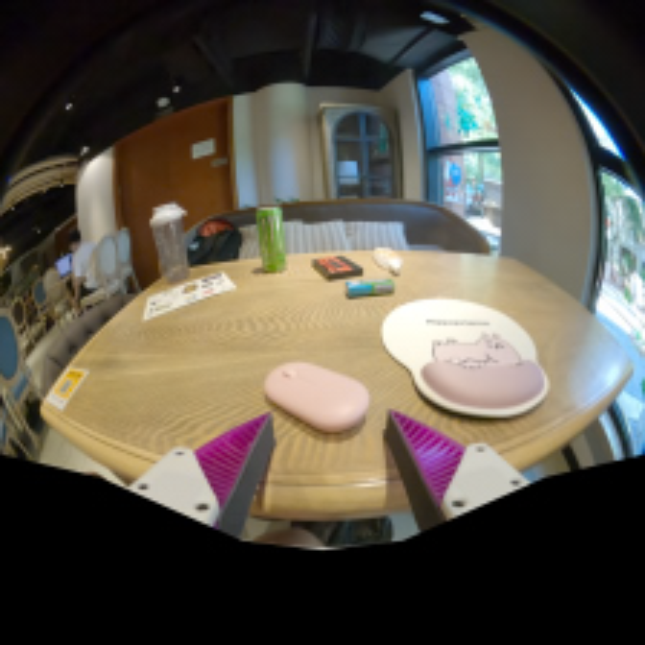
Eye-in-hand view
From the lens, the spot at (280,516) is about 5.5 in away.
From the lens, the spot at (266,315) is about 15.1 in away.
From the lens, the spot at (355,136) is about 82.9 in away.
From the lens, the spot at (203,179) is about 97.4 in away.
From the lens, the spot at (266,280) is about 20.4 in away.
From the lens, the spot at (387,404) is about 8.6 in away.
